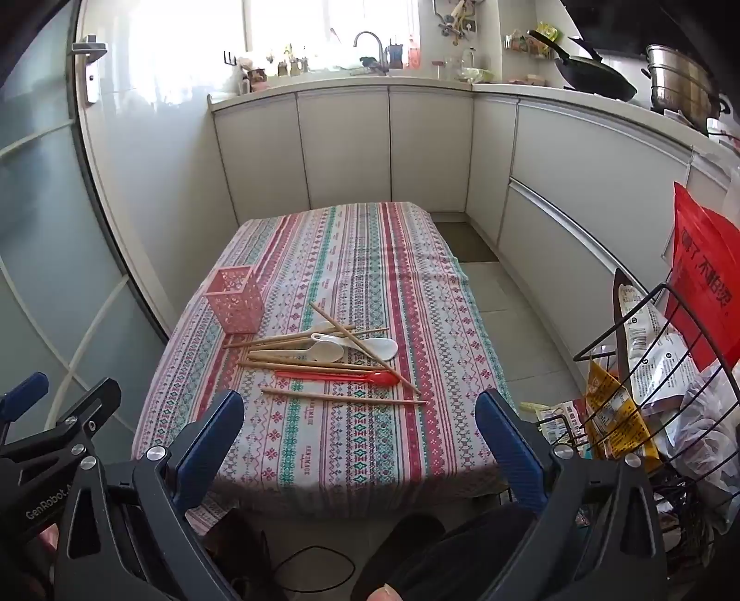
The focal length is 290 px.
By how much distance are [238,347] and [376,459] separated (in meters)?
0.303

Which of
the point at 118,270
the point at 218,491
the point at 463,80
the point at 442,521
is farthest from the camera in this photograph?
the point at 463,80

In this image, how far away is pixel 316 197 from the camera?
51.41 inches

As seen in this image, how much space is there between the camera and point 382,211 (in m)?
0.841

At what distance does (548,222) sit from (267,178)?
121.0 centimetres

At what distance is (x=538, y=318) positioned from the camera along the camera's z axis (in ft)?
2.998

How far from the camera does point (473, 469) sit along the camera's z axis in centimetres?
30.4

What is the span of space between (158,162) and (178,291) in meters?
0.453

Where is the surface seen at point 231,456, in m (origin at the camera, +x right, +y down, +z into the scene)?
(-0.178, 0.197, 0.322)

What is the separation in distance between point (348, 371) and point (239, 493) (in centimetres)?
25.1

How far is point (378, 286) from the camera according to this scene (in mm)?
571

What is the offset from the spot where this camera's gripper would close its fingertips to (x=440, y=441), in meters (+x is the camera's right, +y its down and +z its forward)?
(0.103, 0.133, 0.205)

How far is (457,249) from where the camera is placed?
1.271 metres

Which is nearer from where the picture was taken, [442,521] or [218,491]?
[218,491]

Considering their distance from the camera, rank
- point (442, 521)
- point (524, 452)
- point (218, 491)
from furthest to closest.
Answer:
point (442, 521), point (218, 491), point (524, 452)

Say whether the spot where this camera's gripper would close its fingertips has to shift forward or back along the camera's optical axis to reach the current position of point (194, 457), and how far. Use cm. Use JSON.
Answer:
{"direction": "back", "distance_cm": 5.8}

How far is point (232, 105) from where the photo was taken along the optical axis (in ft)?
3.048

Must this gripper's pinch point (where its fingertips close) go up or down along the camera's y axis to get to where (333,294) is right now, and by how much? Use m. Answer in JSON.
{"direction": "up", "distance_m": 0.071}

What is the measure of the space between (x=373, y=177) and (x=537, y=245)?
0.812m

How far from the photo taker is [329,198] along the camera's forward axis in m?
1.313

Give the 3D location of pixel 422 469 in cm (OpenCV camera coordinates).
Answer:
(7.5, 19.5, 30.9)

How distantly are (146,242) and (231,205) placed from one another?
70.9 cm

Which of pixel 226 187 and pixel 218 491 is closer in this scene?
pixel 218 491

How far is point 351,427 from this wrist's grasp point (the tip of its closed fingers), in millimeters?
259

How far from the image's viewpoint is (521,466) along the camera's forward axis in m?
0.071

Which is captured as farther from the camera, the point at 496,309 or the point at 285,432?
the point at 496,309

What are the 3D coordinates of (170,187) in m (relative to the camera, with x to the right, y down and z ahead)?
(-0.652, -0.429, 0.742)
